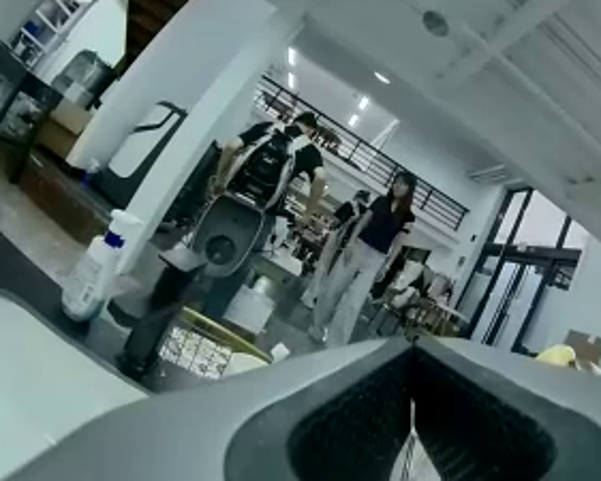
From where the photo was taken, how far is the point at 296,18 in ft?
7.841

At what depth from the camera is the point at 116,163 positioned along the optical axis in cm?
285.3

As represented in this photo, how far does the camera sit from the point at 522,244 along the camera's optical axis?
4860 mm

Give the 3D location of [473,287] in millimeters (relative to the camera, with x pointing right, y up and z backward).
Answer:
(3021, -954, -5273)

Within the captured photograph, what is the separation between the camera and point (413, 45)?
90.62 inches

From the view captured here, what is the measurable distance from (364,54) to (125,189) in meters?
2.379

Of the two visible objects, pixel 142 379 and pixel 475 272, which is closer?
pixel 142 379

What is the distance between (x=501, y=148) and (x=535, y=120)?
0.421 m

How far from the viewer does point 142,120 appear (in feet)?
9.428

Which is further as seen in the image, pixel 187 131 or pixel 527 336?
pixel 527 336

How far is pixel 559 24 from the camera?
120.3 cm

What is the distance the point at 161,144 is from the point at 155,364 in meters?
2.726

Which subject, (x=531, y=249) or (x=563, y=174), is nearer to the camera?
(x=563, y=174)

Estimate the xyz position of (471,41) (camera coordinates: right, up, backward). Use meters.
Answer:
(1.187, 1.454, -1.828)

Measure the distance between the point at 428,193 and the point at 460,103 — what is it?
275.1 centimetres

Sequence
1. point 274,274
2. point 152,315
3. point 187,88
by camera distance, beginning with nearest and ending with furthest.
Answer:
point 152,315
point 274,274
point 187,88

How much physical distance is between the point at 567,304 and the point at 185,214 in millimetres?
5262

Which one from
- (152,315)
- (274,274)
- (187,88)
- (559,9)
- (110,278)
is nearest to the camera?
(152,315)

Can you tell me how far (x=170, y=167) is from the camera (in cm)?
244.7

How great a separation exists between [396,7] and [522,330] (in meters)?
5.213

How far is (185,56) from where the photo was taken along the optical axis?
273.6 cm

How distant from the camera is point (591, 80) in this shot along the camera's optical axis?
1371mm

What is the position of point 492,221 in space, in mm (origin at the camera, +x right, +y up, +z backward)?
(3347, 245, -5016)
